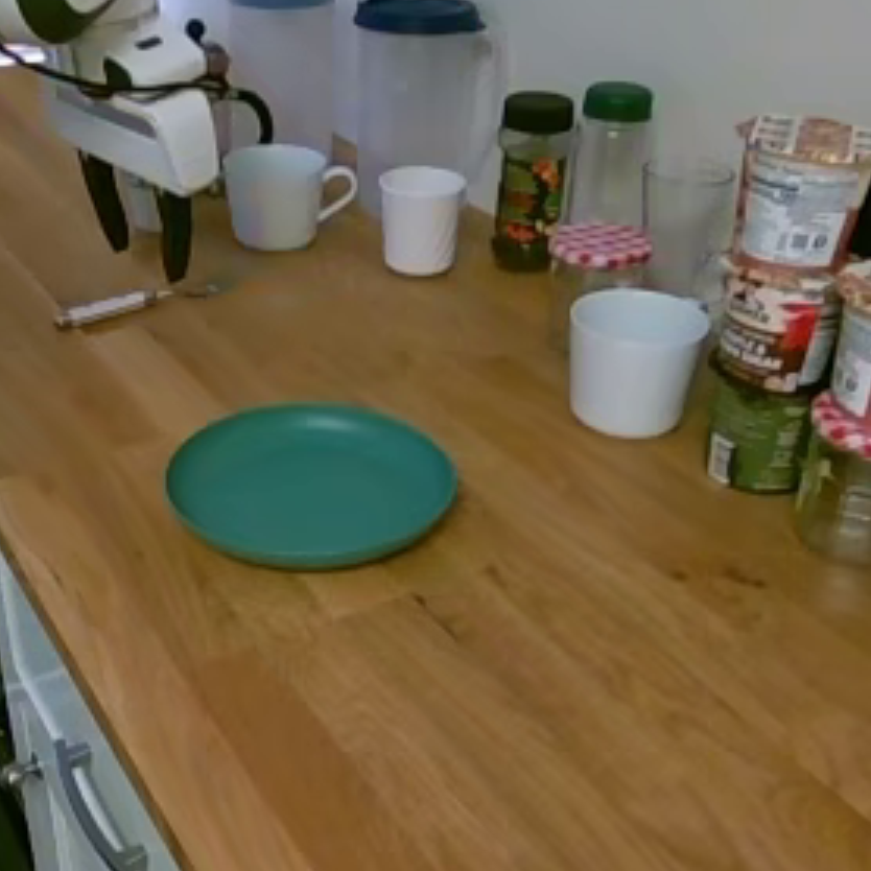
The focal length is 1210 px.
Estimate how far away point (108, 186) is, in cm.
105.3
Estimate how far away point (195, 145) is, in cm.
92.3
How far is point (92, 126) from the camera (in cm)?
99.6
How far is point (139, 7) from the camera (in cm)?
90.4
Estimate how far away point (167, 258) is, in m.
1.02
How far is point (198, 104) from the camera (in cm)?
91.6
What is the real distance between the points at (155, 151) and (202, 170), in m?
0.04
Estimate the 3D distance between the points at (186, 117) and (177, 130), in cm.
1.2
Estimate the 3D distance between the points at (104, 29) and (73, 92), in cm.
10.9
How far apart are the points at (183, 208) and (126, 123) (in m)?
0.08
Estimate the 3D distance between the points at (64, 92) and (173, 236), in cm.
15.3
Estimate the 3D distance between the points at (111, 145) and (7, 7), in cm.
19.1
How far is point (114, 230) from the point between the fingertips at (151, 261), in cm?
4.6
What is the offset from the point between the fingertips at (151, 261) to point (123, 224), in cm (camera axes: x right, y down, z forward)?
-2.7, -3.6, 1.2
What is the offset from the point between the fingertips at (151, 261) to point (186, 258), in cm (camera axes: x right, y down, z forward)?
3.4, 0.5, -4.1
